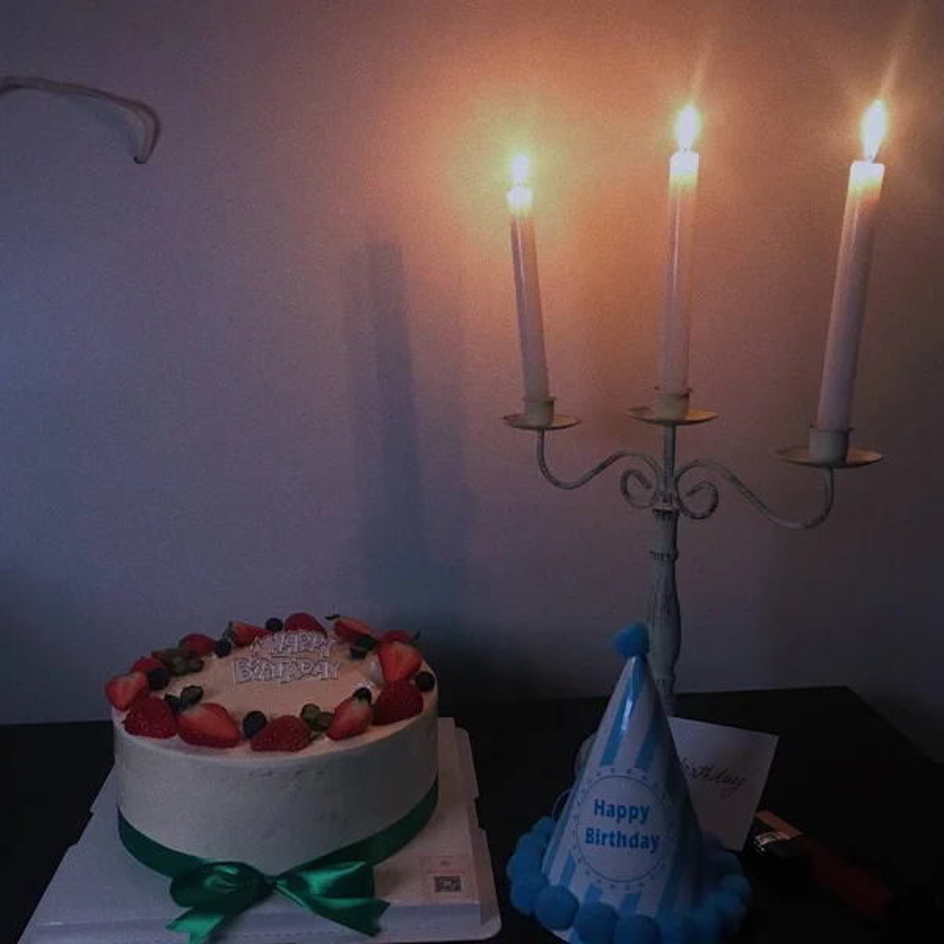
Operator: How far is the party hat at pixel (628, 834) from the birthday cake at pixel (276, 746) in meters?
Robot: ~0.210 m
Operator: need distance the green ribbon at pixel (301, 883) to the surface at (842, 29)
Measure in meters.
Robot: ~0.709 m
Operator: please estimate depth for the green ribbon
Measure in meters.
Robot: ~0.889 m
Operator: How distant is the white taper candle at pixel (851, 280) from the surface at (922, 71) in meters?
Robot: ~0.318 m
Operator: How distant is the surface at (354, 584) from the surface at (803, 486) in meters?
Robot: ~0.356 m
